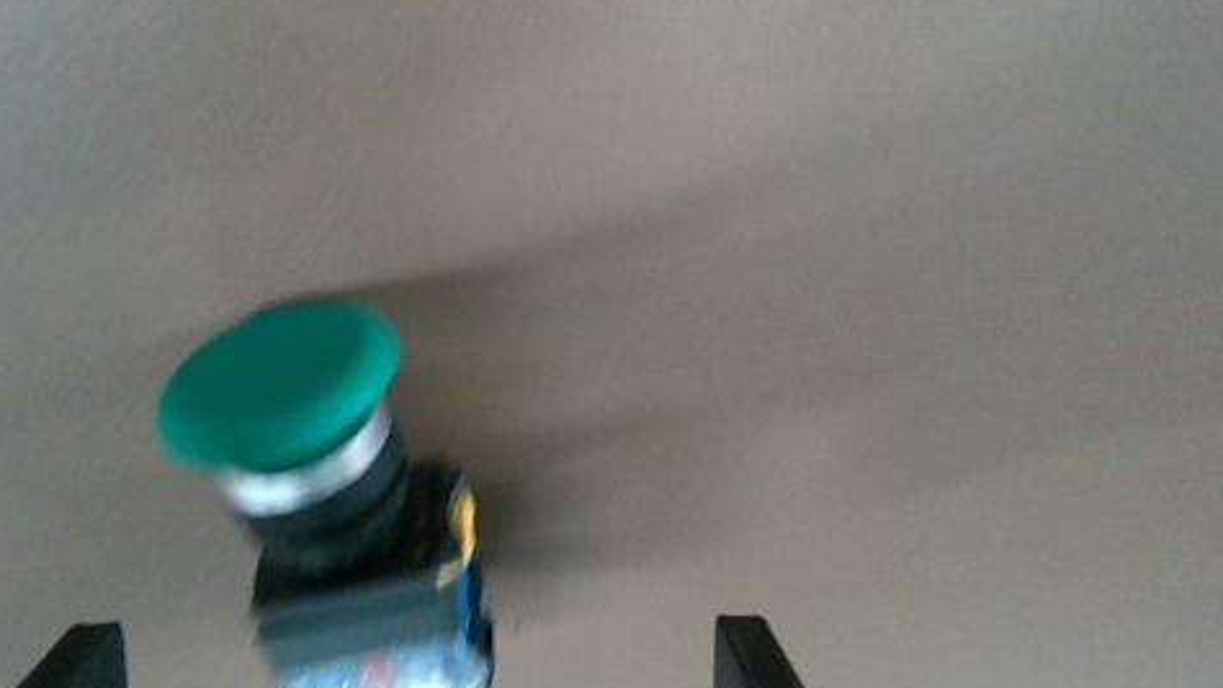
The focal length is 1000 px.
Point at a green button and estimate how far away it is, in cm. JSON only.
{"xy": [279, 387], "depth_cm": 15.4}
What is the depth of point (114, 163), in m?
0.162
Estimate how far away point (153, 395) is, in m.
0.181
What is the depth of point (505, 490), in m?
0.189
